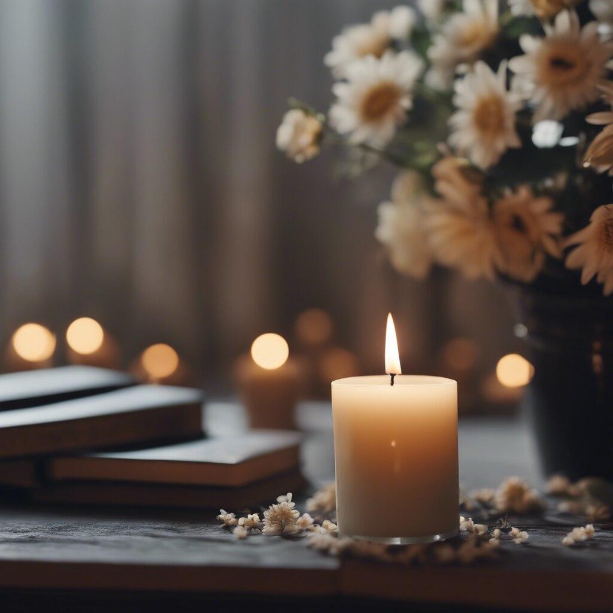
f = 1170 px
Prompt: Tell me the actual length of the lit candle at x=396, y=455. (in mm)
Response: About 110 millimeters.

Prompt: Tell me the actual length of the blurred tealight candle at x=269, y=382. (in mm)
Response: About 74 millimeters.

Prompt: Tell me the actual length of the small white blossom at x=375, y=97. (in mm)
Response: About 67 millimeters.

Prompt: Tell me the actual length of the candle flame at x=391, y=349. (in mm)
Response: About 30 millimeters.

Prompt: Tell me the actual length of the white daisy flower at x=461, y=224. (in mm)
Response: About 73 millimeters.

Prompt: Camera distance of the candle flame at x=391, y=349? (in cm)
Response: Close to 58.3 centimeters.

